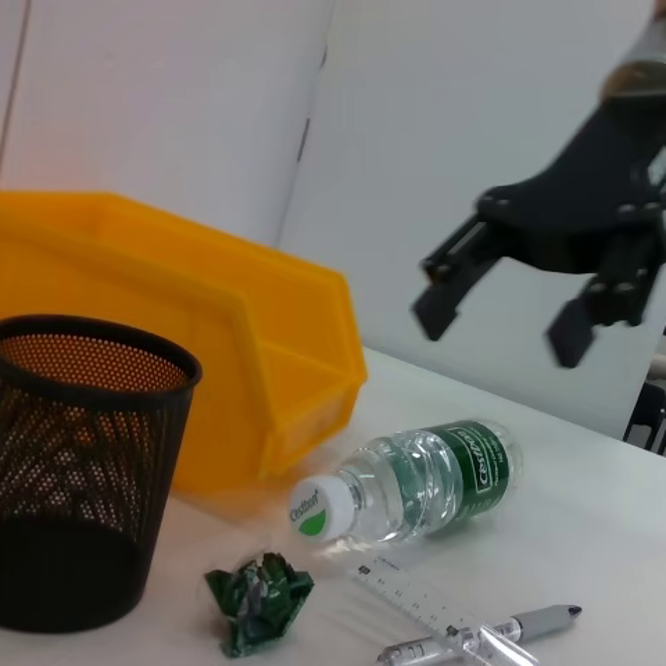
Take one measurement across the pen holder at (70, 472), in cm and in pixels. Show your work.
Physical span ≈ 12.9 cm
Opposite edges: (94, 319), (94, 627)
Apparent span = 627 − 319 = 308 px
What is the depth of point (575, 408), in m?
0.845
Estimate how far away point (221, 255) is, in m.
0.565
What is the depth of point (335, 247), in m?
0.884
